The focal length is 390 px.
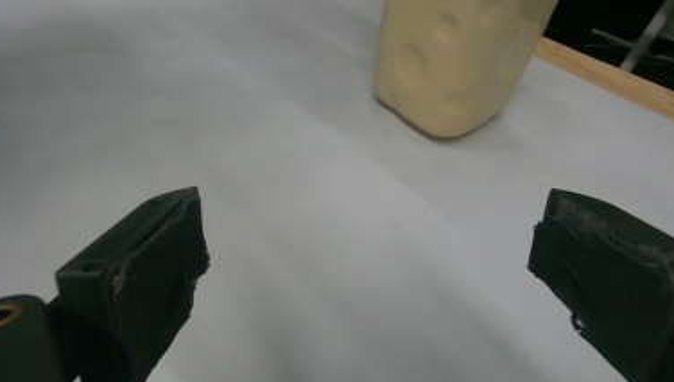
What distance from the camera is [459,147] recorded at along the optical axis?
269mm

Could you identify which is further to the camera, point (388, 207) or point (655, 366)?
point (388, 207)

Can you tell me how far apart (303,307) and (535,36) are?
211 millimetres

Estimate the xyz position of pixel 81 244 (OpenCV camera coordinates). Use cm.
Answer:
(-13.0, 2.7, 19.5)

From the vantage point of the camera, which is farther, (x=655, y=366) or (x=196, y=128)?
(x=196, y=128)

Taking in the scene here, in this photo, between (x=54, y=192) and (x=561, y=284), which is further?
(x=54, y=192)

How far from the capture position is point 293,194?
0.751 ft

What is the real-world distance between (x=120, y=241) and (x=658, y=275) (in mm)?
88

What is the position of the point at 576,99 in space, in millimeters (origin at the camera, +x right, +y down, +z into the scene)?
(197, -76, 323)

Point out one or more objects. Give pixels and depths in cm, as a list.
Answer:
- cream cup [466,43]: 21.4 cm

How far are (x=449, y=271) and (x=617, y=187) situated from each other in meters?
0.142

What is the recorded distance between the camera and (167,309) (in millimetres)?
73

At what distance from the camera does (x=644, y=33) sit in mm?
1338

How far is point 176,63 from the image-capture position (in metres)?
0.312

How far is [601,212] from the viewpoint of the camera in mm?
76

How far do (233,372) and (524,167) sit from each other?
215mm

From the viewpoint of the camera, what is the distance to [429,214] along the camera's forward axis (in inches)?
8.96

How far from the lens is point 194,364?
0.532 feet
